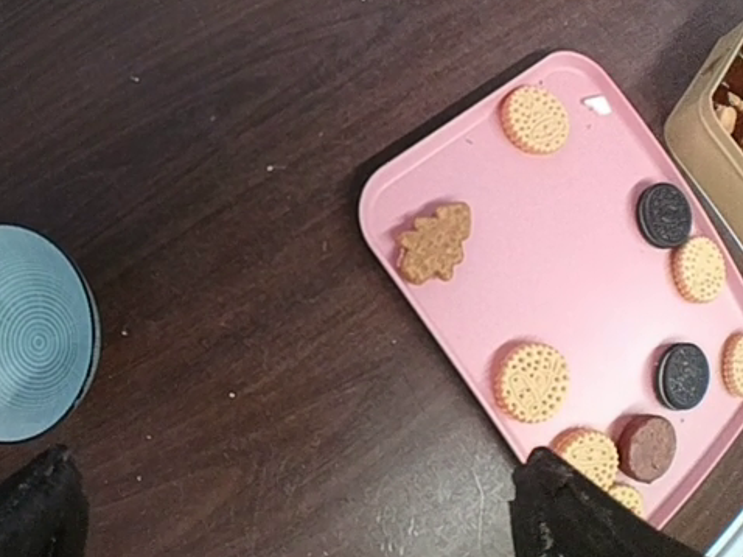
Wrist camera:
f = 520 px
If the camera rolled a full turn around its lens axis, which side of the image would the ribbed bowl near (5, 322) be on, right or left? left
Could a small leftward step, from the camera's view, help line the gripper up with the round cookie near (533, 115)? no
